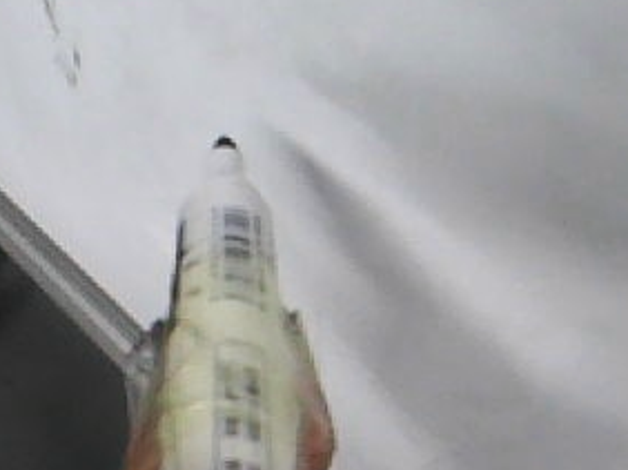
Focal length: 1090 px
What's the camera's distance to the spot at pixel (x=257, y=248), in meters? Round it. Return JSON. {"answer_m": 0.15}
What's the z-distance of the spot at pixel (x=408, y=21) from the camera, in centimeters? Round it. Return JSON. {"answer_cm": 18}
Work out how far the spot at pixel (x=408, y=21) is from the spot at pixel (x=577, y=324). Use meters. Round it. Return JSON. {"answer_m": 0.06}
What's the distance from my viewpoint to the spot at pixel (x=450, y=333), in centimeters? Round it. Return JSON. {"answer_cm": 21}
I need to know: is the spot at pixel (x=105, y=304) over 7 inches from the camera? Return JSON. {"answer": true}
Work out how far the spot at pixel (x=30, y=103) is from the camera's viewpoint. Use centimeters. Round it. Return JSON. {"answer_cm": 29}
